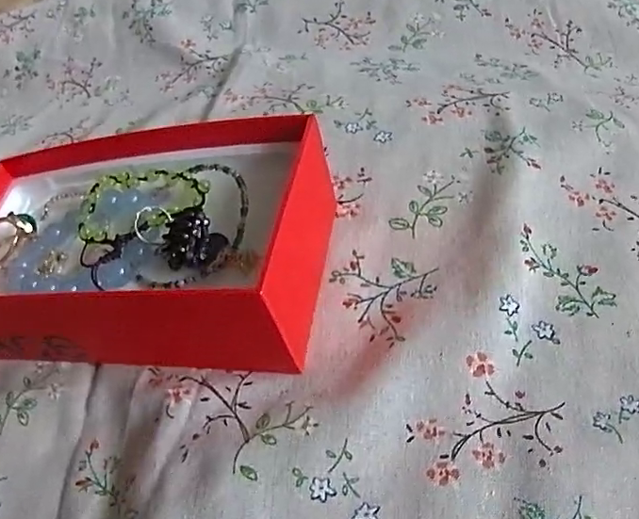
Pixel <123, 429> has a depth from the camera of 23.2 centimeters.
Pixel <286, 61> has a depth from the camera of 41.1 centimeters.
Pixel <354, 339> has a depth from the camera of 23.7 centimeters.
